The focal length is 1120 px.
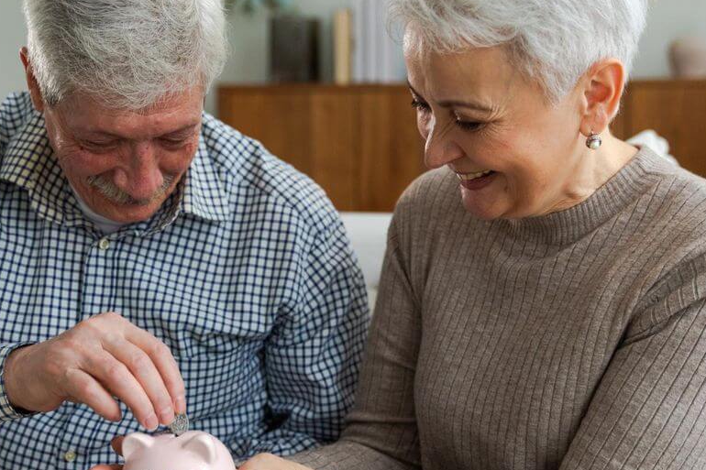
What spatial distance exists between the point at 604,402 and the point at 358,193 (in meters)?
2.97

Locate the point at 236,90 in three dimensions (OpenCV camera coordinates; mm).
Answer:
(-437, -541, 4183)

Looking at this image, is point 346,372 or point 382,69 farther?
point 382,69

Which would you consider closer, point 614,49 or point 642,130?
point 614,49

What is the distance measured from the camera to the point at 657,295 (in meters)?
1.21

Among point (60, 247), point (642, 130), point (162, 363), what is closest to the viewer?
point (162, 363)

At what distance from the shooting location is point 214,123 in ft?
5.26

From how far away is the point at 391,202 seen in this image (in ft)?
13.6

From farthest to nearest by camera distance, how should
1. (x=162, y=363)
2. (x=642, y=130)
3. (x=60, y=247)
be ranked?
(x=642, y=130), (x=60, y=247), (x=162, y=363)

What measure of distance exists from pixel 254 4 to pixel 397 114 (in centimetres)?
77

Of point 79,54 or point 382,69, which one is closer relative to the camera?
point 79,54

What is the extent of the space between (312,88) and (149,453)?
3090mm

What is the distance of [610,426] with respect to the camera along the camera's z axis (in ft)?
3.89

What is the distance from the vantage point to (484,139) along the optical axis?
48.2 inches

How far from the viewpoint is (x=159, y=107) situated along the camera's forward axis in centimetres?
131

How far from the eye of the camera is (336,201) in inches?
166

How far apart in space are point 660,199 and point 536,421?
286 millimetres

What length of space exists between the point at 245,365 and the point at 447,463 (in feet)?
1.05

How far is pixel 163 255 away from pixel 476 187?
1.47 ft

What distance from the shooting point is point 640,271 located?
48.5 inches

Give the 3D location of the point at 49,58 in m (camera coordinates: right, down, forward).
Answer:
(-0.36, -0.21, 1.32)

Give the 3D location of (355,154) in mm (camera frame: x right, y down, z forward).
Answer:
(8, -296, 4128)

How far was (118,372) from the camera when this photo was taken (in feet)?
3.71
